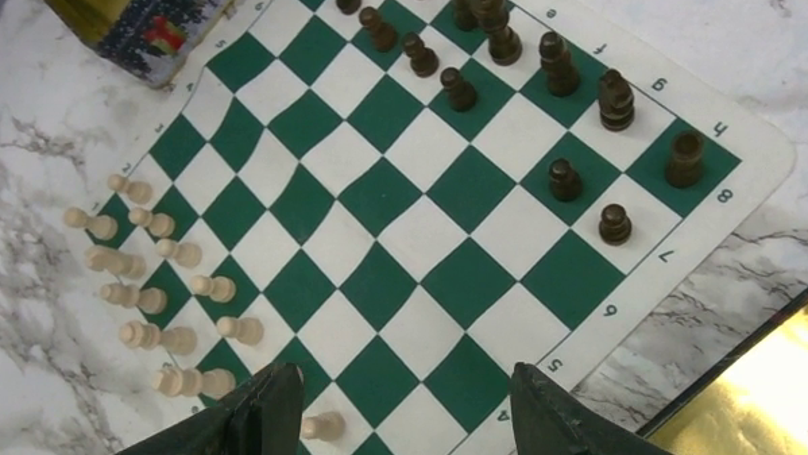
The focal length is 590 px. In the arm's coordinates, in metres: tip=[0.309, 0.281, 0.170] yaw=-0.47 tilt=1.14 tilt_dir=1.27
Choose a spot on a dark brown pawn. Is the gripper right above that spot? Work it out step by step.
Dark brown pawn: pixel (684, 164)
Spot straight below the gripper: (521, 407)
Error right in the picture ~ 0.083 m
Error up in the picture ~ 0.100 m
Picture right, in the arm's axes = (cos(yaw), sin(yaw)) = (cos(-0.47), sin(-0.47)) = (0.892, -0.453)
Picture up, in the arm's axes = (-sin(yaw), cos(yaw)) = (0.453, 0.892)
Move = error right * picture right + error up * picture up = 0.083 * (0.892, -0.453) + 0.100 * (0.453, 0.892) = (0.119, 0.052) m
Goal = tip + move = (0.309, 0.281) + (0.119, 0.052) = (0.428, 0.333) m
Distance to move = sqrt(0.119**2 + 0.052**2) = 0.130 m
Lined up (within 0.02 m)? 0.130 >= 0.02, so no
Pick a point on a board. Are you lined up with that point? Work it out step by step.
Board: pixel (359, 197)
Spot straight below the gripper: (521, 407)
Error right in the picture ~ -0.087 m
Error up in the picture ~ 0.121 m
Picture right, in the arm's axes = (cos(yaw), sin(yaw)) = (cos(-0.47), sin(-0.47)) = (0.892, -0.453)
Picture up, in the arm's axes = (-sin(yaw), cos(yaw)) = (0.453, 0.892)
Move = error right * picture right + error up * picture up = -0.087 * (0.892, -0.453) + 0.121 * (0.453, 0.892) = (-0.023, 0.147) m
Goal = tip + move = (0.309, 0.281) + (-0.023, 0.147) = (0.286, 0.428) m
Distance to move = sqrt((-0.023)**2 + 0.147**2) = 0.149 m
Lined up (within 0.02 m)? 0.149 >= 0.02, so no
